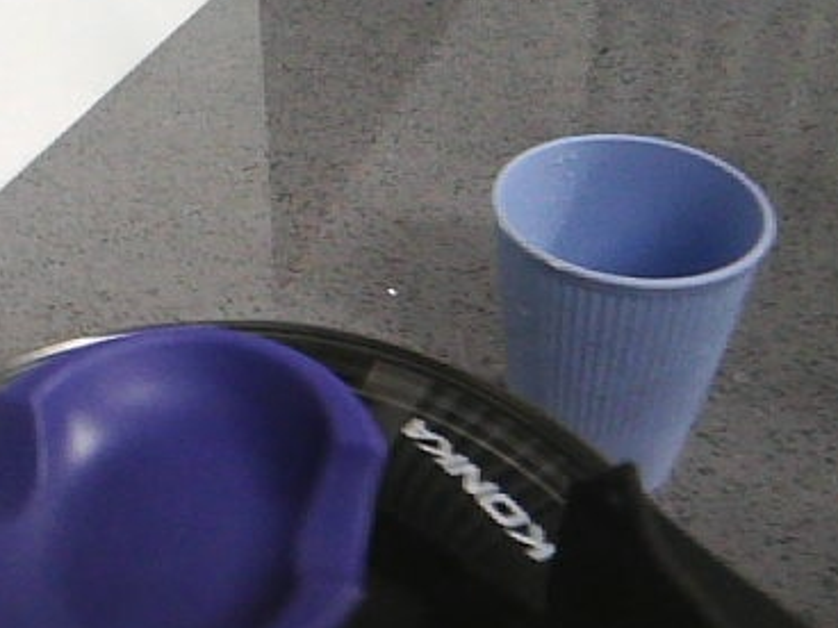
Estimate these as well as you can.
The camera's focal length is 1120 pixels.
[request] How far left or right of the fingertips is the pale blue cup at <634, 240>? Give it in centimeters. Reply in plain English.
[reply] To be in line with the pale blue cup at <634, 240>, the fingertips should slide 14 centimeters right.
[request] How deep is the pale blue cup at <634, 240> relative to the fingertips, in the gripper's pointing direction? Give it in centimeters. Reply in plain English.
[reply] For the fingertips to be even with the pale blue cup at <634, 240>, the arm must advance 27 centimeters.
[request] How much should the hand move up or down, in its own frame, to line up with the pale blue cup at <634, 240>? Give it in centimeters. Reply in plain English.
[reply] The TCP, moving up or down in the gripper frame to center on the pale blue cup at <634, 240>, needs to go 7 centimeters down.
